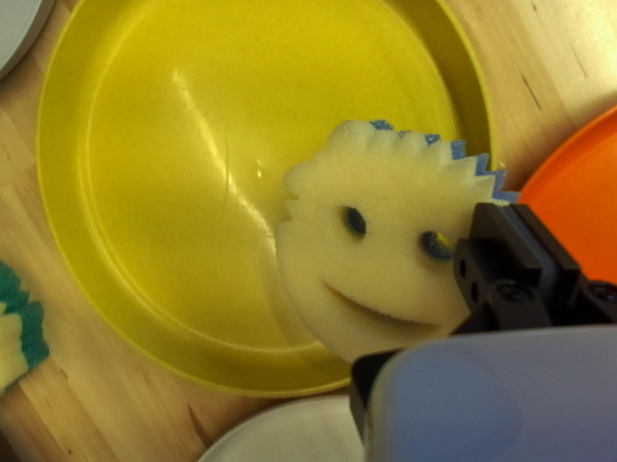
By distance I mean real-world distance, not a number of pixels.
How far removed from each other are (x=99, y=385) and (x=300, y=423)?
14.0 cm

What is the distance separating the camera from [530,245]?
0.413 ft

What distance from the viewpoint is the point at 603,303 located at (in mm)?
107

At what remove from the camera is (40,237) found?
0.301m

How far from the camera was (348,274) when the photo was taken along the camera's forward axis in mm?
179

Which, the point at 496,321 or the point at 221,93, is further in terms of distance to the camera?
the point at 221,93

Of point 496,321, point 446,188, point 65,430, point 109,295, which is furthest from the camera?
point 65,430

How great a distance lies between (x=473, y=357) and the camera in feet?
0.244

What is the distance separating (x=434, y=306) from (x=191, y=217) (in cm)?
16.6

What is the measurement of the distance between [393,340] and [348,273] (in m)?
0.032

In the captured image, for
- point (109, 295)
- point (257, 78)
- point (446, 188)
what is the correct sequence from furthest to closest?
point (109, 295) > point (257, 78) > point (446, 188)

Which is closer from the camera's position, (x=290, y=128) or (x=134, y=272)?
(x=290, y=128)

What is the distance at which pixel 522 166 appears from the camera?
0.247m

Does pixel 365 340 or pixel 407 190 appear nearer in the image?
pixel 407 190

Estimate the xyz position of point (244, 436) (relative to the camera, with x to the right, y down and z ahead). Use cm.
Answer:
(-4.2, 13.4, 29.5)

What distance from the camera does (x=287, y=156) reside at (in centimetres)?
26.4

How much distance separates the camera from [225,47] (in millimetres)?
259

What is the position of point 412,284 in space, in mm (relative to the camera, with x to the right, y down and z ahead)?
(39, 20, 169)

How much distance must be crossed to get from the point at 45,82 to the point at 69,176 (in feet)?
0.175

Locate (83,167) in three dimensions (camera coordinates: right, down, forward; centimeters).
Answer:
(-13.6, -3.8, 28.1)

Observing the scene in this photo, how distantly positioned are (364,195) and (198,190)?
0.453 feet

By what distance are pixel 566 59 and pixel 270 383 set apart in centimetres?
24.0

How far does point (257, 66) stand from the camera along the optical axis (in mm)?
258
